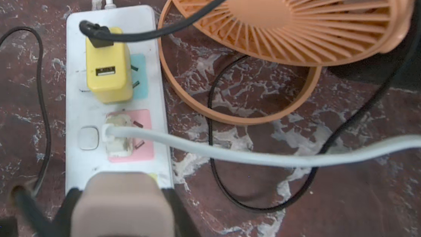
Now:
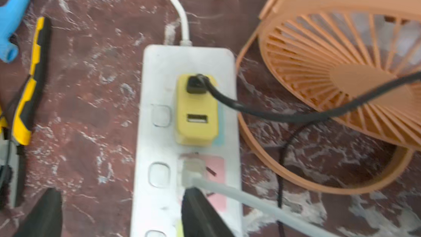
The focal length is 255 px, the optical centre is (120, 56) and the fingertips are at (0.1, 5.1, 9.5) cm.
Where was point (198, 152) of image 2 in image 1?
[124, 108]
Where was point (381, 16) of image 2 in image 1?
out of view
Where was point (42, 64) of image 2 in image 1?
out of view
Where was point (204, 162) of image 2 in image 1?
[130, 116]
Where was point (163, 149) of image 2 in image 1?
[90, 112]
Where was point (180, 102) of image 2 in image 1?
[88, 59]
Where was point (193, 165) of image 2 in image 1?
[117, 121]
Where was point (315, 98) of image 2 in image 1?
[230, 36]
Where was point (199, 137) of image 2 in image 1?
[107, 88]
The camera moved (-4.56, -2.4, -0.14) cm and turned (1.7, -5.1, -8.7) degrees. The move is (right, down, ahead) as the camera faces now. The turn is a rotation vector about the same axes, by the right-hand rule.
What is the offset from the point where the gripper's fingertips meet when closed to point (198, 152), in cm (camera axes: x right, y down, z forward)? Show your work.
In image 1: (124, 108)
Lens distortion: small
With the camera's turn undone = (124, 108) rotated by (-1.7, 5.1, 8.7) degrees = (138, 118)
Disparity in x = 138 − 198 = -60 px
Pixels from centre = 138 − 120 = 18 px
Depth = (focal length × move right − pixels from centre × move ahead) / disparity = (255 × (-4.56) − 18 × (-0.14)) / (-60) = (-1162.8 − (-2.52)) / (-60) = -1160.28 / (-60) = 19.3 cm
Right of the camera ≈ 5.9 cm
Down from the camera ≈ 6.7 cm
Offset = (right, down, depth) − fingertips = (5.9, 6.7, 19.3) − (0.1, 5.1, 9.5) = (5.8, 1.6, 9.8) cm
Would closing now pinch that exact spot? no
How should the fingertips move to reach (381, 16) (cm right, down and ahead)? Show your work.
In image 1: out of view, so can't triangulate
Estimated depth ≈ 12.4 cm
Right of the camera ≈ 12.8 cm
Down from the camera ≈ -1.8 cm
Offset = (right, down, depth) − fingertips = (12.8, -1.8, 12.4) − (0.1, 5.1, 9.5) = (12.7, -6.9, 2.9) cm
Would closing now pinch that exact spot? no
